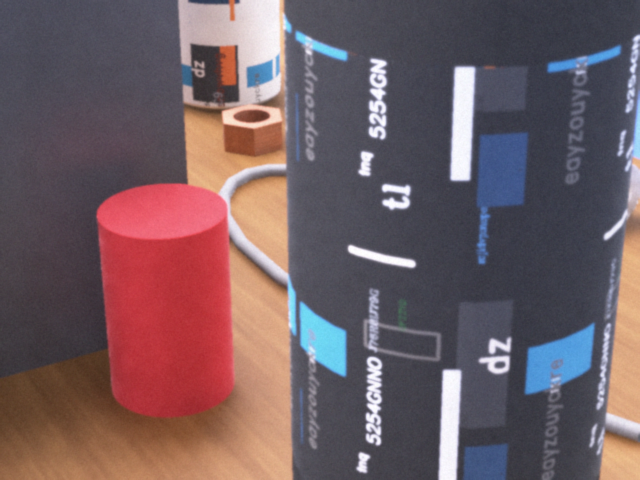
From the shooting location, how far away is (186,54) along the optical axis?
642 millimetres

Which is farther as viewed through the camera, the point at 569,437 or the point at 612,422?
the point at 612,422

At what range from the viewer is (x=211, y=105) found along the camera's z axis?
2.127 feet

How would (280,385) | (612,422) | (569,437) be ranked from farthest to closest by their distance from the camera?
(280,385), (612,422), (569,437)

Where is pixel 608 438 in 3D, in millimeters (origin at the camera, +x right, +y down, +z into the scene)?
(86, 59, 411)

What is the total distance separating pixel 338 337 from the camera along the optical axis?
0.296 metres

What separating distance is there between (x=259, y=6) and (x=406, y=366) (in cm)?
37.3

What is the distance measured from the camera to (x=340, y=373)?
0.300m

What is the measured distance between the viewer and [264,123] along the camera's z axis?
0.605 meters

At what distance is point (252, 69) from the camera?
2.114 feet

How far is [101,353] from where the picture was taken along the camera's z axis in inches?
17.98

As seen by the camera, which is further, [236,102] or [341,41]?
[236,102]

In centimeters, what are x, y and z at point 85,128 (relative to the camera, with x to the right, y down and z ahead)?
(-7.2, -3.4, 42.4)

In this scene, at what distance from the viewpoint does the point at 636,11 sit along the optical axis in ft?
0.890

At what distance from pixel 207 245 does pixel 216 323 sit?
27mm

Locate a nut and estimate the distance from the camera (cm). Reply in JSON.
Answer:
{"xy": [252, 130], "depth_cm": 60.1}

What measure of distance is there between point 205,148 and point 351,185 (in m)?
0.343

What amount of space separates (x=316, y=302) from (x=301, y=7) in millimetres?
65
